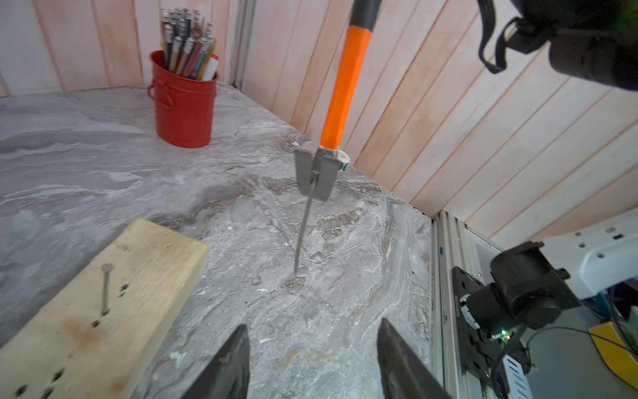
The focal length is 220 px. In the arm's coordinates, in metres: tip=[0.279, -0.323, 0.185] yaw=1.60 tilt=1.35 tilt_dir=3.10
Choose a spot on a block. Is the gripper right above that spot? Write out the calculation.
Block: at (104, 293)
Where the gripper would land: below the image
Offset right in the image ≈ -0.134 m
Offset up in the image ≈ 0.051 m
Image right, in the arm's axes = (cos(yaw), sin(yaw)) = (cos(1.60), sin(1.60)) = (-0.029, 1.000)
Image up, in the arm's axes = (-sin(yaw), cos(yaw)) = (-1.000, -0.029)
Move = offset right × image right + offset up × image up = -0.134 × (-0.029, 1.000) + 0.051 × (-1.000, -0.029) = (-0.047, -0.135) m
Goal = tip + move = (0.279, -0.323) + (-0.047, -0.135) = (0.232, -0.458) m
Length of the move = √((-0.047)² + (-0.135)²) = 0.143 m
Lined up (within 0.02 m)? 0.143 ≥ 0.02, so no
